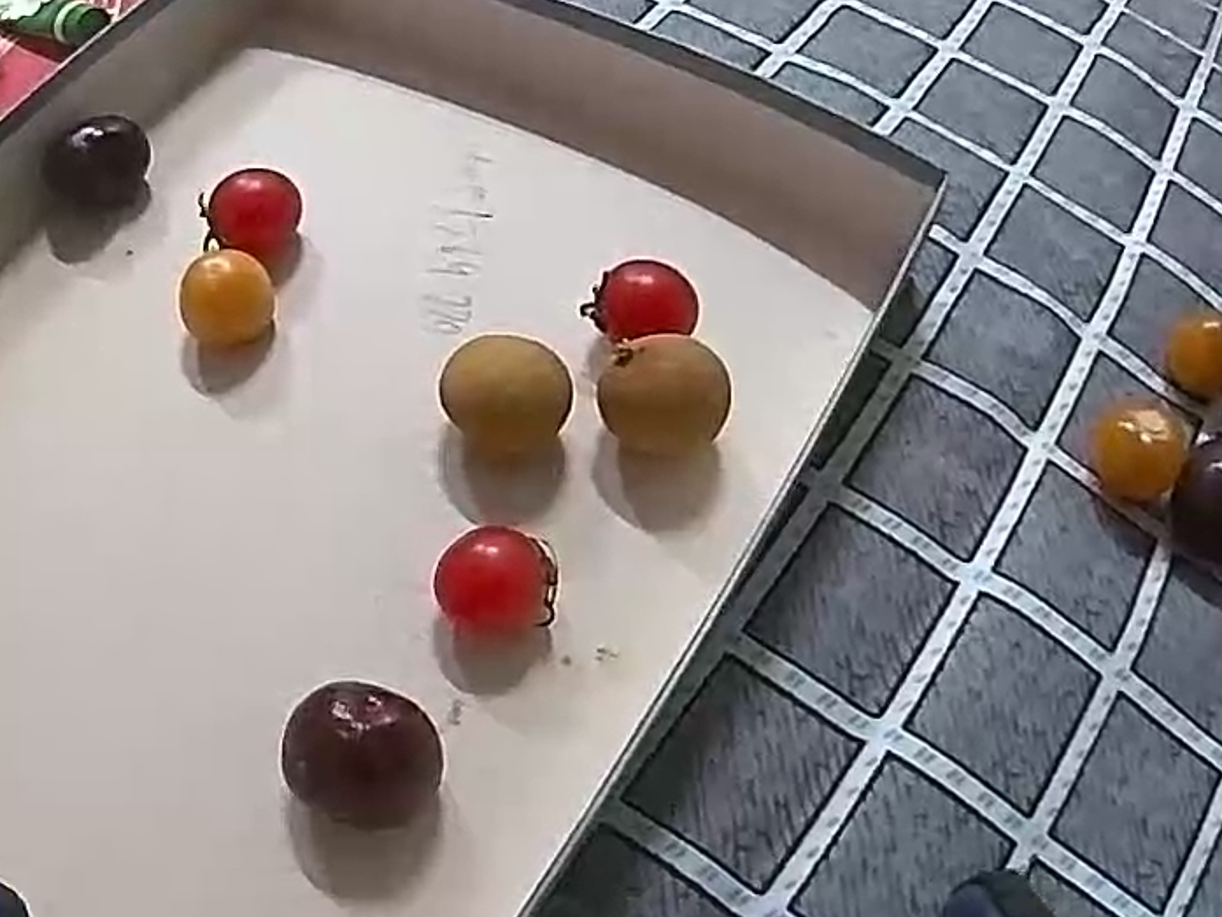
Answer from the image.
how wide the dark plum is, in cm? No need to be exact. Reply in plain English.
3 cm wide.
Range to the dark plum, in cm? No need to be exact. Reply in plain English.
Its depth is about 18 cm.
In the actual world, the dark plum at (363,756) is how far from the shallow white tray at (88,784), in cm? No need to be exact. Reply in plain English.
Straight line: 6 cm.
